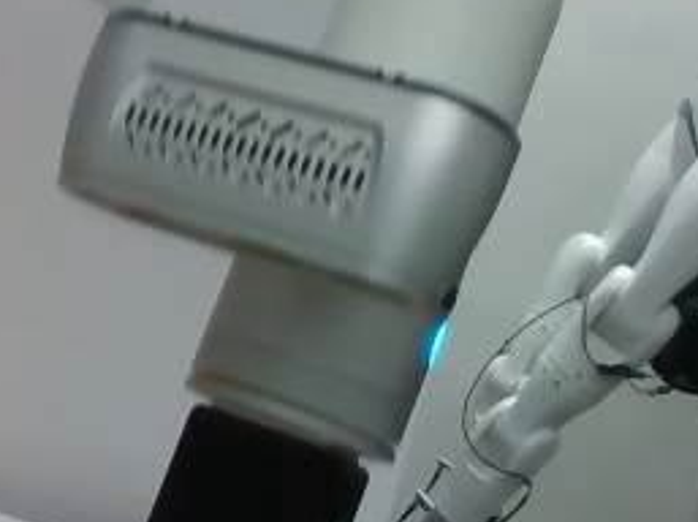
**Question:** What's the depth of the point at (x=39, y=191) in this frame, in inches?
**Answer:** ~31.9 inches.

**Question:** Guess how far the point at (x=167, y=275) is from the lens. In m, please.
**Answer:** ~0.817 meters.

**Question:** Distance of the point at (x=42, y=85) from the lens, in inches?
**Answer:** ~31.6 inches.

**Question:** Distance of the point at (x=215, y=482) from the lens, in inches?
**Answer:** ~16.3 inches.

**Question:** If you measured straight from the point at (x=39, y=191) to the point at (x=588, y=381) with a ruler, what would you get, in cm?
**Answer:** ~118.7 centimeters.

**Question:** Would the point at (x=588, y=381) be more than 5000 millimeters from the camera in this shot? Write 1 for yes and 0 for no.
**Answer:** 0

